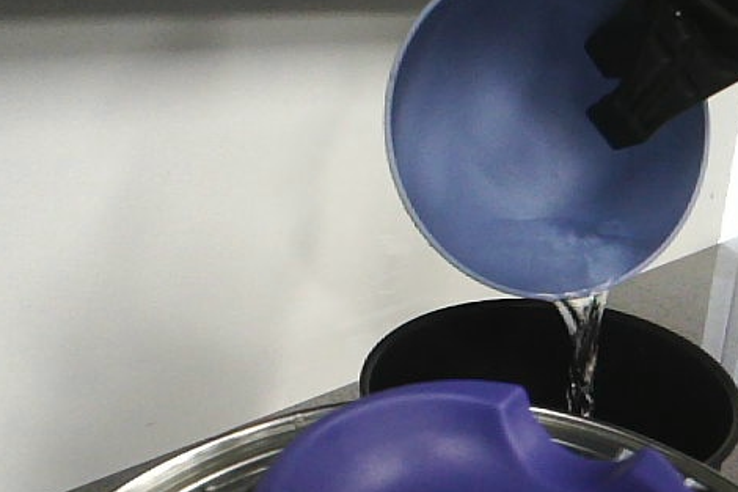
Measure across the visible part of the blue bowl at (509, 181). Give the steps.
Actual span ≈ 14.3 cm
Edges: (387, 134), (705, 134)
Span in the image = 705 − 387 = 318 px
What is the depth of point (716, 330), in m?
0.727
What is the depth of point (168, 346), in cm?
49.9
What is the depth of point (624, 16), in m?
0.343
